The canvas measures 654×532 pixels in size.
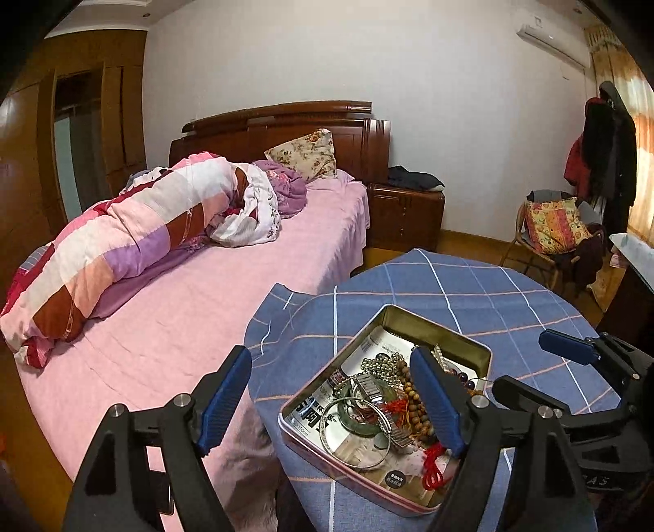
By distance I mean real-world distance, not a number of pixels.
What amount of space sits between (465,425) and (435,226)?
1.74 meters

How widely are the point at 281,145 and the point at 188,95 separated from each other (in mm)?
1392

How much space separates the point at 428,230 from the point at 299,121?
1245mm

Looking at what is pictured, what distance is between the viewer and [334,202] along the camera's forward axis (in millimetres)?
1301

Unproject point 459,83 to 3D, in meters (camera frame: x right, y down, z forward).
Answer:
(0.993, -1.522, 1.278)

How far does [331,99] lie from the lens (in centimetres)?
159.2

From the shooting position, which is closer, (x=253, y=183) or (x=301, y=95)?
(x=253, y=183)

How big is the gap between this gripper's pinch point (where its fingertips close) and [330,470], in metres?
0.12

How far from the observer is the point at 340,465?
0.14m

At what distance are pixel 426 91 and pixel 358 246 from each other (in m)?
1.40

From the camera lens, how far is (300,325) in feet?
1.12

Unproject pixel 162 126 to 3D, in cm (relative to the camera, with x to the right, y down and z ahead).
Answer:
(-182.6, -170.8, 190.7)

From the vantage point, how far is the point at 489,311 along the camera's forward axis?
35.8 cm

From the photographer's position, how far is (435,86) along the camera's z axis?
53.22 inches

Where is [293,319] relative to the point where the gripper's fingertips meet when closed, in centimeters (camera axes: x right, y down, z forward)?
(-5.3, 2.1, 24.2)

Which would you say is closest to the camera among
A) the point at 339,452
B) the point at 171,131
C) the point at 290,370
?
the point at 339,452

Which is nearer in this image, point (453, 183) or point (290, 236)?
point (290, 236)

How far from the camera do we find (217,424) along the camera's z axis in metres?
0.07

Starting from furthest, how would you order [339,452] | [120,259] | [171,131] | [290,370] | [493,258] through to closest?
[171,131], [493,258], [120,259], [290,370], [339,452]

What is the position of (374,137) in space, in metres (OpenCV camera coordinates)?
(0.312, -1.010, 1.532)

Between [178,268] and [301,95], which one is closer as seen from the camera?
[178,268]

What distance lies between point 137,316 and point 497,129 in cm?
242.1

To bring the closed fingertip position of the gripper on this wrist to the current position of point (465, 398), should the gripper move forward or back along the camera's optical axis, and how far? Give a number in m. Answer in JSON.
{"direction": "back", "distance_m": 0.059}

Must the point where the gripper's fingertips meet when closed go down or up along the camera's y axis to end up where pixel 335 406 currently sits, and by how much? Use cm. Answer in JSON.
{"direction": "down", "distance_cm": 8.7}

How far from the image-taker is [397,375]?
9.66 inches

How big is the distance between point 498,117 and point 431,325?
209.2cm

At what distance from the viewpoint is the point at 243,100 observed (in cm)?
168.7
